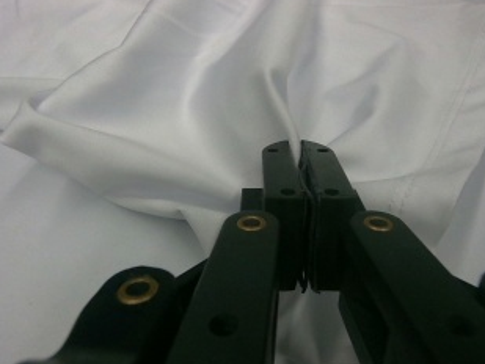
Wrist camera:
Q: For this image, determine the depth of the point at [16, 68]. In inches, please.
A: ~5.8 in
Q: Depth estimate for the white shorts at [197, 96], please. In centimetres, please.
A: ~12.2 cm
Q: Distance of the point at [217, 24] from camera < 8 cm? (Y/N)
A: N
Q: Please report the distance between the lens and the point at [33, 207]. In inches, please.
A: ~4.6 in
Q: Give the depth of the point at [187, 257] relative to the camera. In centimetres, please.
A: ~9.6 cm
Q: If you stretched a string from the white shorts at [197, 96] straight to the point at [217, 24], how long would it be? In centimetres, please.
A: ~4.7 cm
